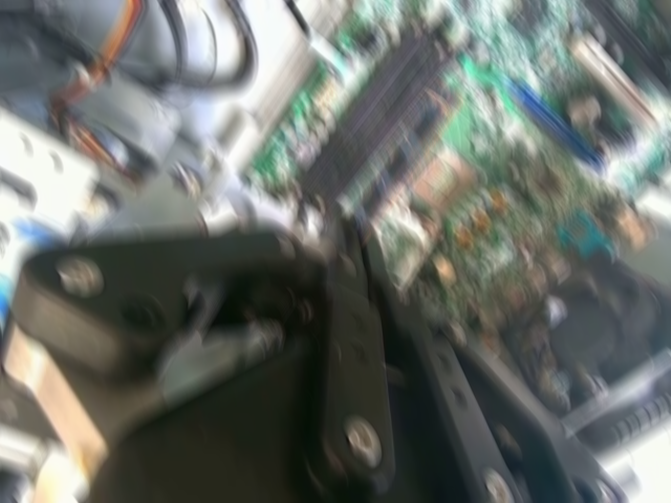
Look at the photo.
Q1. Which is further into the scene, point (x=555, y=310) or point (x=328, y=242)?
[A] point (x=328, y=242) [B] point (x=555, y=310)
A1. [B]

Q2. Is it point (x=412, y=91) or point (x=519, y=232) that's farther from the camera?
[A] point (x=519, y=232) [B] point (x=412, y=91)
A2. [A]

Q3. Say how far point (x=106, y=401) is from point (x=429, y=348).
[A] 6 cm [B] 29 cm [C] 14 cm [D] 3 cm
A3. [A]

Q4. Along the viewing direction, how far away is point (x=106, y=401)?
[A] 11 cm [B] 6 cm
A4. [B]

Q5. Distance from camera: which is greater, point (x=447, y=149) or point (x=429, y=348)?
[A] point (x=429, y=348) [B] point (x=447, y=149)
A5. [B]

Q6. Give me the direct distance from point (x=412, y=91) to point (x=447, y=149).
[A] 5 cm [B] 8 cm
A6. [A]

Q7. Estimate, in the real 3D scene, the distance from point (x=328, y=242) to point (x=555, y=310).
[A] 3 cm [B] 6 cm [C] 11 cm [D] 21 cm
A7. [D]

